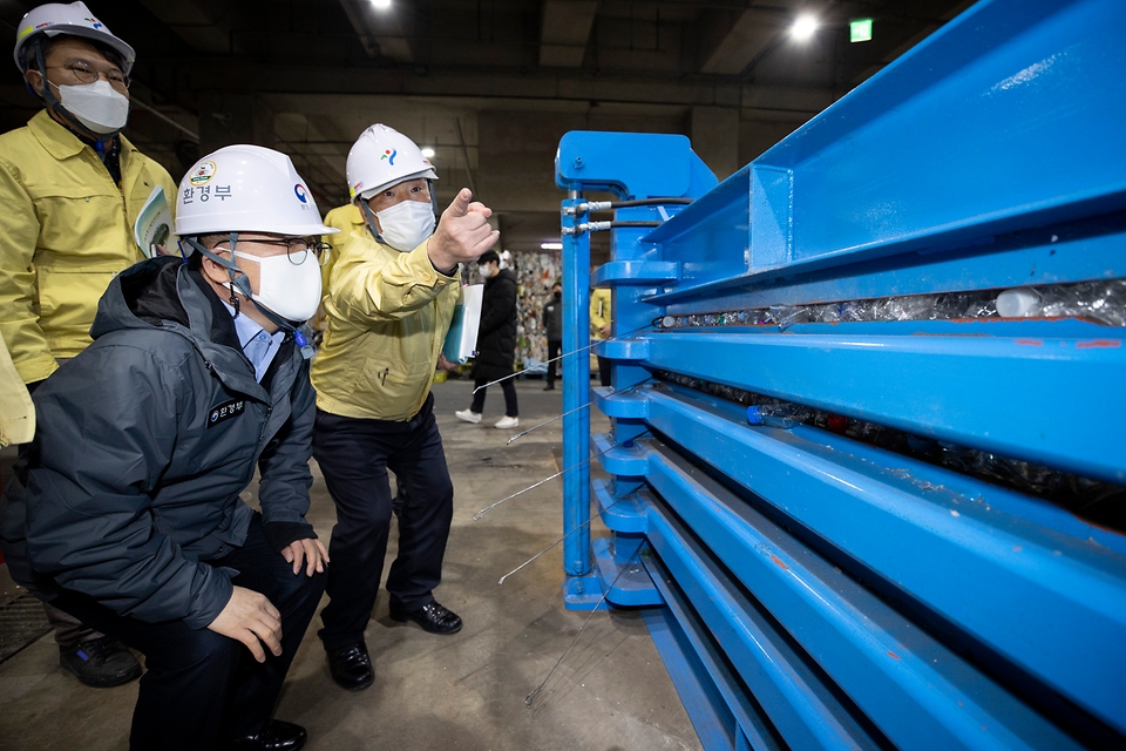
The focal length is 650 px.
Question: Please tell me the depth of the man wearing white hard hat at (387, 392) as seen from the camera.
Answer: That's 1.69 m.

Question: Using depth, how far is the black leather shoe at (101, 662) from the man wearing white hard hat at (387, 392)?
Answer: approx 1.03 m

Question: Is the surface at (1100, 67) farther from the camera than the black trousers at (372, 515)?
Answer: No

